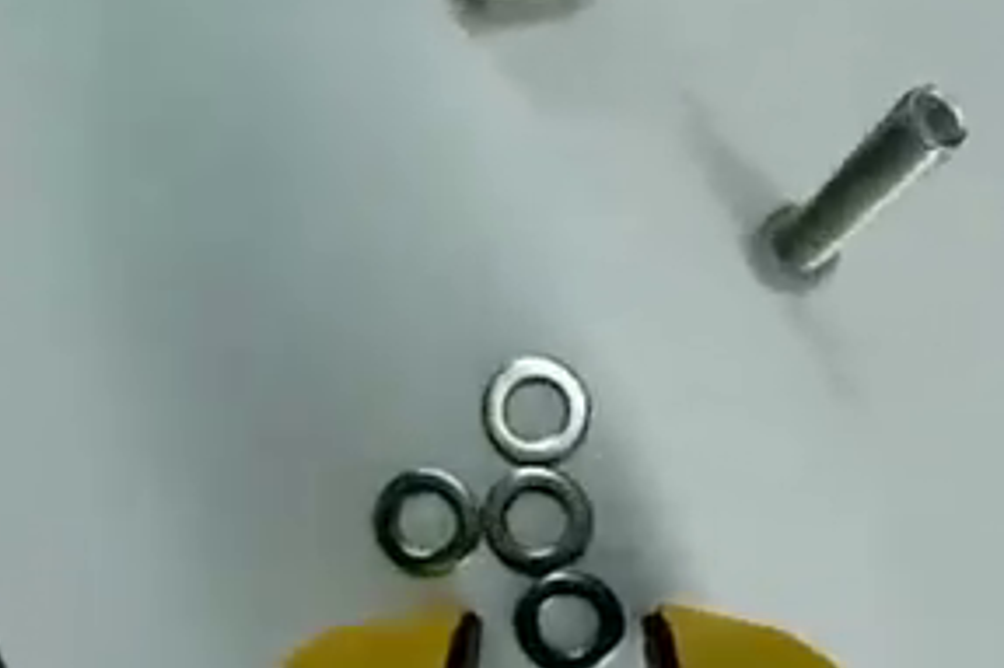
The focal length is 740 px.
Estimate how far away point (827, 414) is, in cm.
13.1
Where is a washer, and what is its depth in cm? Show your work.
Pixel: (526, 375)
Endpoints: (484, 410), (589, 410)
Size in pixels = 589 - 484 = 105 px
True size ≈ 1.9 cm
Distance from the camera = focal length × true size / size in pixels = 740 × 1.9 / 105 = 13.4 cm
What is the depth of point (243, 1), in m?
0.155
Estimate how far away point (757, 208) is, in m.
0.141
